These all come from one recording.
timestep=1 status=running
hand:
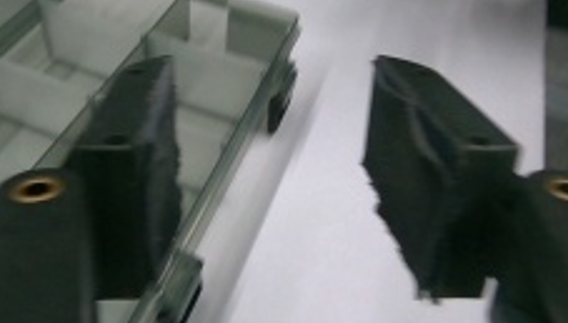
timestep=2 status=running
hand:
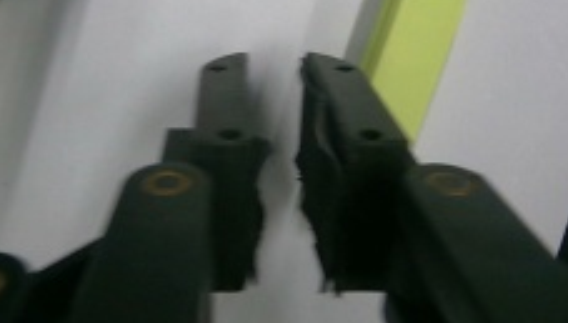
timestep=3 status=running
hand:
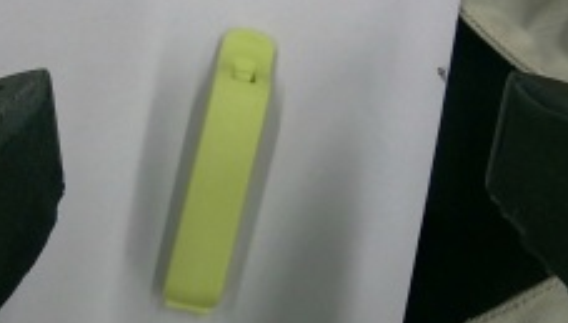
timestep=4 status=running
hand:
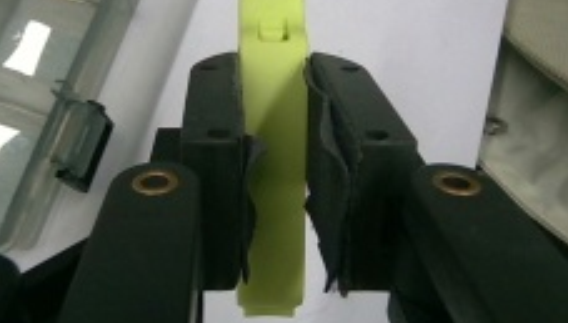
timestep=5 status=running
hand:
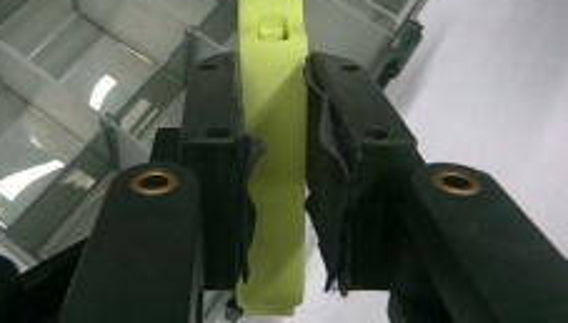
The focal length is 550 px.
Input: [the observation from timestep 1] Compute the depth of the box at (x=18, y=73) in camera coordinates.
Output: 23.7 centimetres
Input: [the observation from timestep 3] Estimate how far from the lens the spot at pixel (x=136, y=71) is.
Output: 13.0 centimetres
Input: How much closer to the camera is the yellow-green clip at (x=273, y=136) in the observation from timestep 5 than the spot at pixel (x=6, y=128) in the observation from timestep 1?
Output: 16.5 centimetres
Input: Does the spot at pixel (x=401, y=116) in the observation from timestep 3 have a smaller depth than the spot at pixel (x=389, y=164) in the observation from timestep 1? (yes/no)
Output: no
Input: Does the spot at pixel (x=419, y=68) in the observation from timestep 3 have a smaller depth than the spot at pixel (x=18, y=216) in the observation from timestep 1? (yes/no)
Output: no
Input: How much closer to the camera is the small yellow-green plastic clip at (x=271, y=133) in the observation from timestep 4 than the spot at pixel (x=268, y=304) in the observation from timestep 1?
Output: 12.9 centimetres
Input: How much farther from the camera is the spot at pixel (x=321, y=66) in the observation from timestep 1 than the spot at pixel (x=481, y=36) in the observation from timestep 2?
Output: 20.4 centimetres
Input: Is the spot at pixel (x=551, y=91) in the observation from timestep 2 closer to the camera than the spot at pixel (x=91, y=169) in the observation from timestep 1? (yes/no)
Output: no
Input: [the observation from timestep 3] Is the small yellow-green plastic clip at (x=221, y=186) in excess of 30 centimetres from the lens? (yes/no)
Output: no
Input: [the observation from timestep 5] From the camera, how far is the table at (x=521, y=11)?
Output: 30.2 centimetres
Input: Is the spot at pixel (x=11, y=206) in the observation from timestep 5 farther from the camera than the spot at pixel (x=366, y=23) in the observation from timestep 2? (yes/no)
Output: yes
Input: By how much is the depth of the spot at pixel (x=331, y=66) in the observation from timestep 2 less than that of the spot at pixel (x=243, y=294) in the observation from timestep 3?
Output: 3.9 centimetres
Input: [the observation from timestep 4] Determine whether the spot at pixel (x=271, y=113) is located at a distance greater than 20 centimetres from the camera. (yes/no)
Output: no
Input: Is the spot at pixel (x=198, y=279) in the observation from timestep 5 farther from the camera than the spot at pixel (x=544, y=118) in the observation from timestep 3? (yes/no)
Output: no
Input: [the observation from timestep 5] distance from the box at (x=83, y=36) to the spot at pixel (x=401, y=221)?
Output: 20.0 centimetres
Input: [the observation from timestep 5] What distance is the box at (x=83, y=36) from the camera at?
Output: 23.7 centimetres
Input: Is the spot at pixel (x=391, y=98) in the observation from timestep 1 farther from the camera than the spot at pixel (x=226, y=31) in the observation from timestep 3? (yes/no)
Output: no
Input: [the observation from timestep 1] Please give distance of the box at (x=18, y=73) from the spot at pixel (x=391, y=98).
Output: 20.0 centimetres
